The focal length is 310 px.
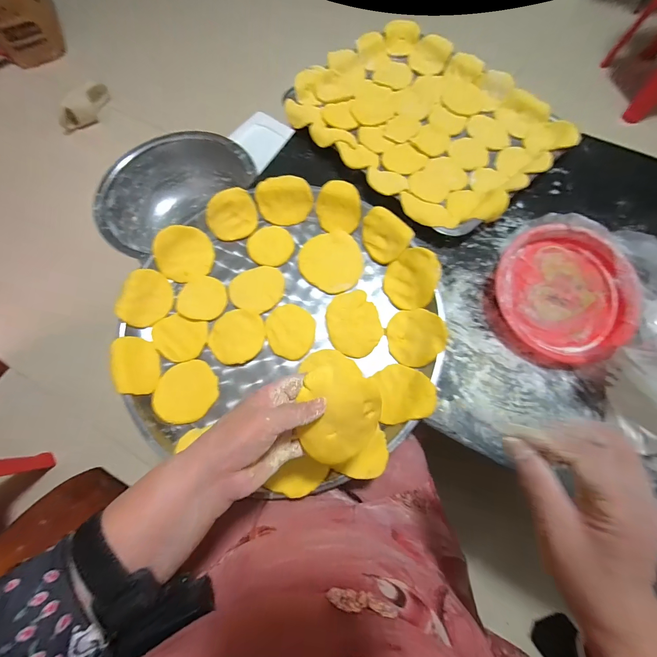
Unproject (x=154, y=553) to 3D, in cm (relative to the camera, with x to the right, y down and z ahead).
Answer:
(-12.0, 15.5, 21.3)

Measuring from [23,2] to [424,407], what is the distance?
7.052 feet

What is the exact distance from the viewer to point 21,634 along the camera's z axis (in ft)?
0.587

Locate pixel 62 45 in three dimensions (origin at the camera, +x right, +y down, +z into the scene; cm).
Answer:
(-122.5, -130.4, 142.3)

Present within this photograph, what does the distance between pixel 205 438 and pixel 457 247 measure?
45.3 centimetres

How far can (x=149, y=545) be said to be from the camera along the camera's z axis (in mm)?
211

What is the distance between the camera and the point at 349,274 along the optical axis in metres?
0.473

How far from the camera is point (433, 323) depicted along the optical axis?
411 mm

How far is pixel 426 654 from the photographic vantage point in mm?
188

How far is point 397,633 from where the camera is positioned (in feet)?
0.640

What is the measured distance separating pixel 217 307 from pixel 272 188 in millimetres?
210

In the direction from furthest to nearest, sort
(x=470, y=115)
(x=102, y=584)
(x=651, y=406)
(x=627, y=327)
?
(x=470, y=115), (x=627, y=327), (x=651, y=406), (x=102, y=584)

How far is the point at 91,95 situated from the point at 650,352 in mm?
1820

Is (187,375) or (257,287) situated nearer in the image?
(187,375)

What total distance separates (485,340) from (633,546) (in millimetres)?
294

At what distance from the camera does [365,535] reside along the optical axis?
0.305 meters

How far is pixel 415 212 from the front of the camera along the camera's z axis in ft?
1.562

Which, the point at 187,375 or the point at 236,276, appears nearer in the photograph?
the point at 187,375

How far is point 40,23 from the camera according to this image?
1.326 meters

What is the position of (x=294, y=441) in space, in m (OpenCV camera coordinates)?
(-0.033, 0.110, 0.300)

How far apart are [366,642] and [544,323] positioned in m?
0.422

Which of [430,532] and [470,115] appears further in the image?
[470,115]

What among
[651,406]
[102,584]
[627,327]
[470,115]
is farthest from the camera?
[470,115]
